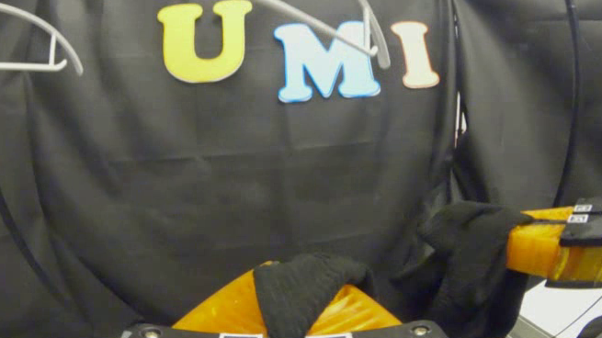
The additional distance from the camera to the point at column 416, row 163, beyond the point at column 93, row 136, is 302 millimetres.
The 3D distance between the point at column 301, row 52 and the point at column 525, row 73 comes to 899 millimetres.
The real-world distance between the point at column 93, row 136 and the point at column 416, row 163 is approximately 1190 millimetres.
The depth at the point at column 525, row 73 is 841 millimetres.
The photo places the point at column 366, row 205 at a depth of 1064 millimetres.
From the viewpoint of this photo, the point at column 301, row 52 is 948 millimetres away.
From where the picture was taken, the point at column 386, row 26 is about 928 millimetres away.
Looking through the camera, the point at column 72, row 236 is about 793 millimetres away.
